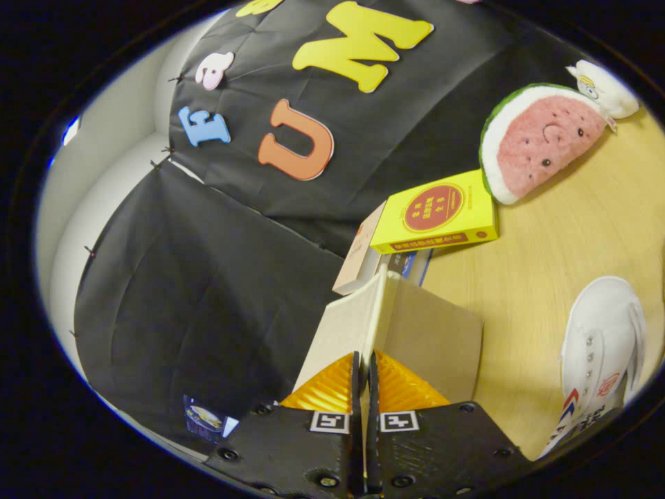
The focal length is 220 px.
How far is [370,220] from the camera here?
665mm

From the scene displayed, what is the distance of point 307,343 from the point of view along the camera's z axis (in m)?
0.97

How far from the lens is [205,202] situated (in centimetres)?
110.1

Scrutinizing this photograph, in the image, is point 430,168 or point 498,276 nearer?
point 498,276

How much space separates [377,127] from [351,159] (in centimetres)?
16.3

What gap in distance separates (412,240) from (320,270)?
2.449 feet

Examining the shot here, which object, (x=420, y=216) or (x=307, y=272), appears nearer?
(x=420, y=216)

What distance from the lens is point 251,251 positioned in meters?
1.07

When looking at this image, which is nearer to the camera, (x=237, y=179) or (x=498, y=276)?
(x=498, y=276)

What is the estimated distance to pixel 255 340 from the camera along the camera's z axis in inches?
36.74

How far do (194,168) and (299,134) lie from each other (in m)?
0.83

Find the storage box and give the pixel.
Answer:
(404, 326)

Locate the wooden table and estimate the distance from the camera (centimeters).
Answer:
[543, 263], 18.6 centimeters

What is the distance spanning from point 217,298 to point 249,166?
71.8 cm

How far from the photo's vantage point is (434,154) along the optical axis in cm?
55.4

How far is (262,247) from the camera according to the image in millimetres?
1090

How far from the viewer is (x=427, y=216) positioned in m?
0.40

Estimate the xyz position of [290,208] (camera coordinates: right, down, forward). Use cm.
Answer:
(-20.1, -22.0, 102.3)

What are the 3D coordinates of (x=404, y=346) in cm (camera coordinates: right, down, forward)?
(5.3, 8.5, 15.0)
